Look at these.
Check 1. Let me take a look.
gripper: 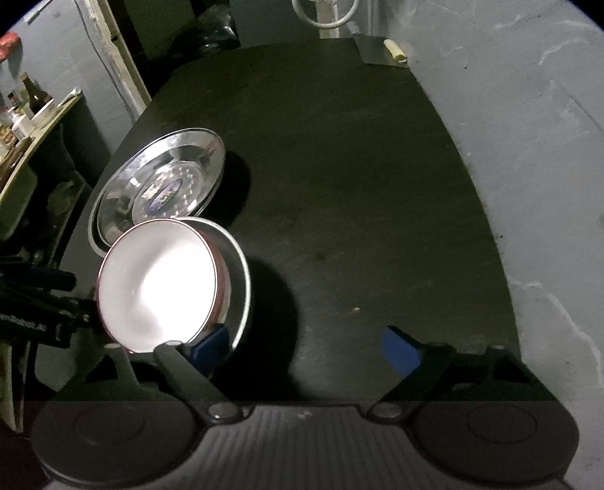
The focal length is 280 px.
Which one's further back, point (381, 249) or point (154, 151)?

Point (154, 151).

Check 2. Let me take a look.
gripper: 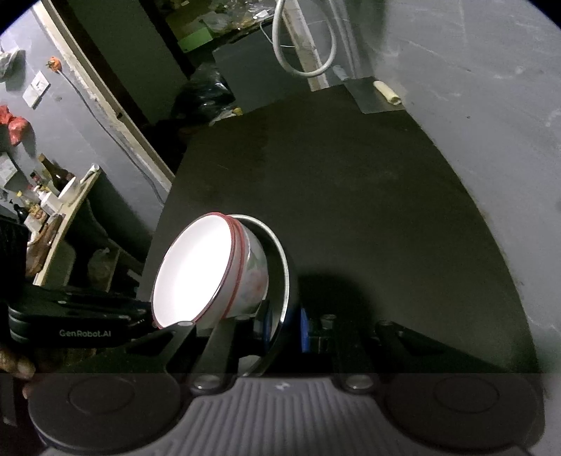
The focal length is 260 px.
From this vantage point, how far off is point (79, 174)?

Around 899 mm.

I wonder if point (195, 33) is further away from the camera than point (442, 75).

Yes.

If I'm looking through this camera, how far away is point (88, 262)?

Around 1028 mm.

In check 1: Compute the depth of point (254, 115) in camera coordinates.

Around 331 mm.

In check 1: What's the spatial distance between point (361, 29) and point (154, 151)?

Around 708 mm.

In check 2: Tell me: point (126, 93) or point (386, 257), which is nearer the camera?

Point (386, 257).

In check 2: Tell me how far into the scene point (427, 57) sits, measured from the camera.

Around 226 mm.

